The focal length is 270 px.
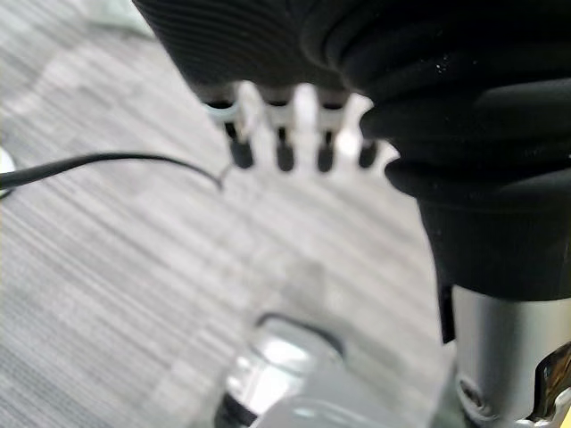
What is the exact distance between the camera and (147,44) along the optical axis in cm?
64.1

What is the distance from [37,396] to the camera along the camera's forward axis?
16.49 inches

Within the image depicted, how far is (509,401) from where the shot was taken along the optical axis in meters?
0.075

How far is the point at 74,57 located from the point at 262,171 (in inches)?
19.13

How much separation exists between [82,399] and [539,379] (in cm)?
59.5

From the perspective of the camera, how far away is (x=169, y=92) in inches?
24.35

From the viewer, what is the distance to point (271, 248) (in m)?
0.565

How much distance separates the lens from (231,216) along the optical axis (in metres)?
0.567

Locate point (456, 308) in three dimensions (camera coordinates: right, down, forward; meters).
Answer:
(0.047, 0.025, 0.078)

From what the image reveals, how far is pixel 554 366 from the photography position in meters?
0.068

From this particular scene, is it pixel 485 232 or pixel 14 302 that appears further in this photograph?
pixel 14 302

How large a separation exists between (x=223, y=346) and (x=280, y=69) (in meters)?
0.511

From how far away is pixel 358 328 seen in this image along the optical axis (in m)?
0.553

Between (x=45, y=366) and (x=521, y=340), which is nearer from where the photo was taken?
(x=521, y=340)

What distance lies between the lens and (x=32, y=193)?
1.654ft

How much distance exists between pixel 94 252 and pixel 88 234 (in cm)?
3.6

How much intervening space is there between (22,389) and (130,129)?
0.494 m

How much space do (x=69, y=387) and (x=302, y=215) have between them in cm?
50.5

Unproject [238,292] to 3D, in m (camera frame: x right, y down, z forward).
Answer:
(-0.108, 0.137, 0.528)

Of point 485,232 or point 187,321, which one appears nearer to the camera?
point 485,232

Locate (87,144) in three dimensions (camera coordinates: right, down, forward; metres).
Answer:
(-0.419, -0.158, 0.550)

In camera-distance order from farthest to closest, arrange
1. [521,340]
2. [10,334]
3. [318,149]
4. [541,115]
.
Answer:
[10,334]
[318,149]
[521,340]
[541,115]

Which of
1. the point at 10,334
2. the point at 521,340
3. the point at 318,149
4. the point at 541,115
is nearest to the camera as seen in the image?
the point at 541,115
